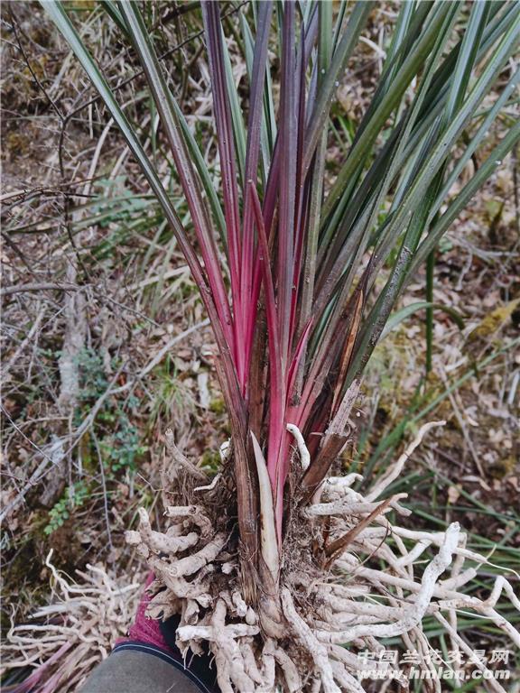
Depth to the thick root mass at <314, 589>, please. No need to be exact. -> About 0.29 m.
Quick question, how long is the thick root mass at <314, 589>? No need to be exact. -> About 0.18 m.
